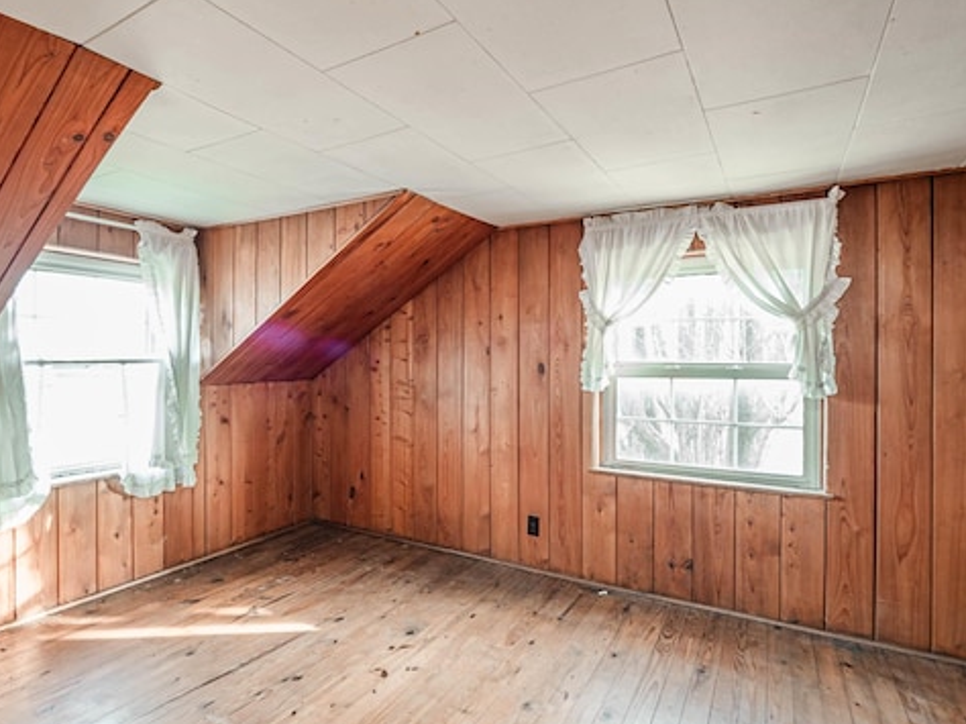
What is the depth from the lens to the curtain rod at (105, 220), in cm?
290.6
